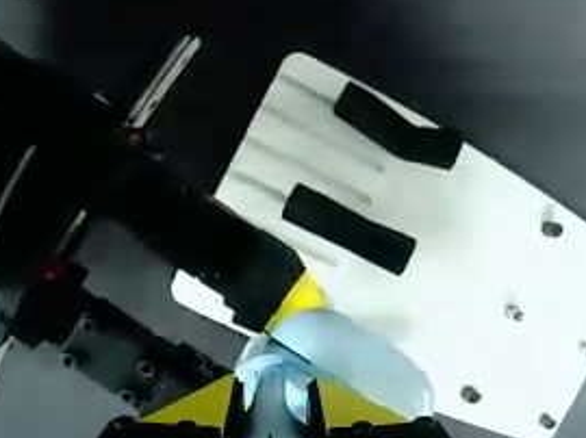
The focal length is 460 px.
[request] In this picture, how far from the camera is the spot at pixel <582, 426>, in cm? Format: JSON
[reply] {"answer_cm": 29.5}
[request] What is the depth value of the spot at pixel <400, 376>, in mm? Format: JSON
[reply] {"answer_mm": 111}
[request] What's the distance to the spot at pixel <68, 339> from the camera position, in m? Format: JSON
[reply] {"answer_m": 0.119}
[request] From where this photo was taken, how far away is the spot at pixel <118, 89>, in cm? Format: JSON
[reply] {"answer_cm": 24.9}
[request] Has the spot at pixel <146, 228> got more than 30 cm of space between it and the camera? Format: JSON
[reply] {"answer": false}
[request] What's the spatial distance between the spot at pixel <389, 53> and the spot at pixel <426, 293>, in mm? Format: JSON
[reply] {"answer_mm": 148}
